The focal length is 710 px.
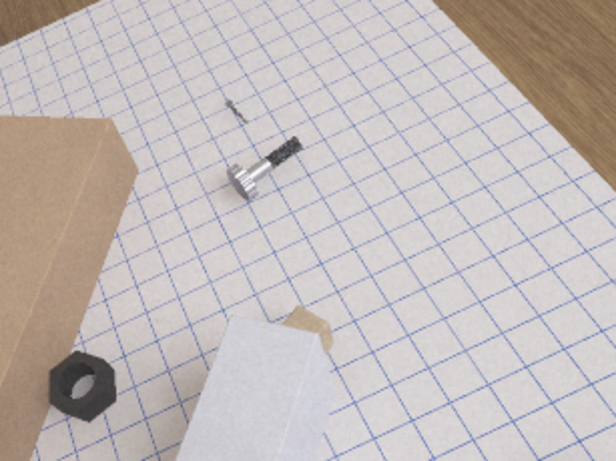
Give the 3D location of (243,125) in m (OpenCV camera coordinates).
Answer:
(-0.043, -0.070, 0.479)

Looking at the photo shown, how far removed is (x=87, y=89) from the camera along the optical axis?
52.3cm

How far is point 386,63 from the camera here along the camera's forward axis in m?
0.49

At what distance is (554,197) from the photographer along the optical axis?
16.29 inches

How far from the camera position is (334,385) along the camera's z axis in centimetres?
36.8

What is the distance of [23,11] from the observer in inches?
77.92

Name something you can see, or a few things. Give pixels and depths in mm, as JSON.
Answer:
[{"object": "box", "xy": [257, 427], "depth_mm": 286}, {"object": "nut", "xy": [71, 375], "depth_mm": 381}, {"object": "bolt", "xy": [261, 169], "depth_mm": 435}]

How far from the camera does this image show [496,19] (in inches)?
65.83

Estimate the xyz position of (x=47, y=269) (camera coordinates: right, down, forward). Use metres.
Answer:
(-0.140, 0.021, 0.371)

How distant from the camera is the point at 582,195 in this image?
0.41 m

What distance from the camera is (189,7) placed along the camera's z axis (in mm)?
556
